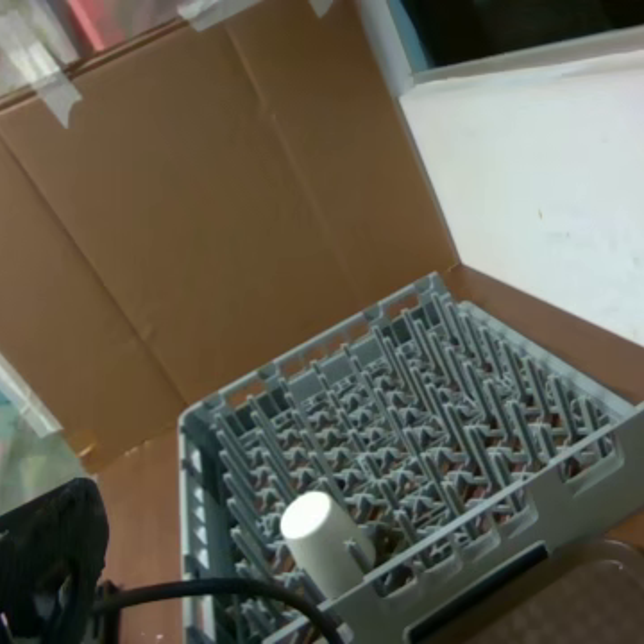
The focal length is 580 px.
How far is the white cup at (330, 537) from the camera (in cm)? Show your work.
Real size ~ 6.5 cm
Edges: (299, 566), (351, 520)
Size in pixels = sqrt((351 - 299)**2 + (566 - 520)**2) = 69 px
Distance = focal length * real size / size in pixels = 580 * 6.5 / 69 = 54.6 cm
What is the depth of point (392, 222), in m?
1.100
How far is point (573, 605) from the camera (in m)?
0.493
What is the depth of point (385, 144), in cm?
105.6
